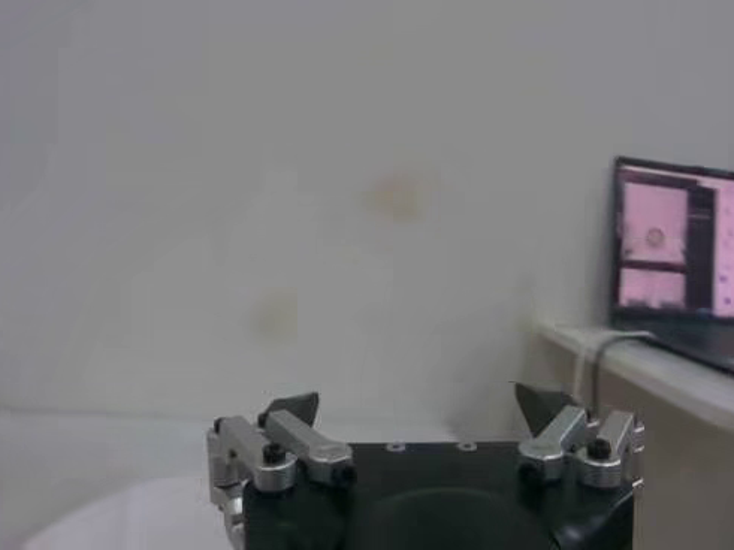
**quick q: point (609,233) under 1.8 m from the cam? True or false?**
True

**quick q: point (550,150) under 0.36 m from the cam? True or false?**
False

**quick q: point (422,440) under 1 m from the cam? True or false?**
True

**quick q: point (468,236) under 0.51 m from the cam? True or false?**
False

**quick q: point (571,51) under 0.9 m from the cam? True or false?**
True

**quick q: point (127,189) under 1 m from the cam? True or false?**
True

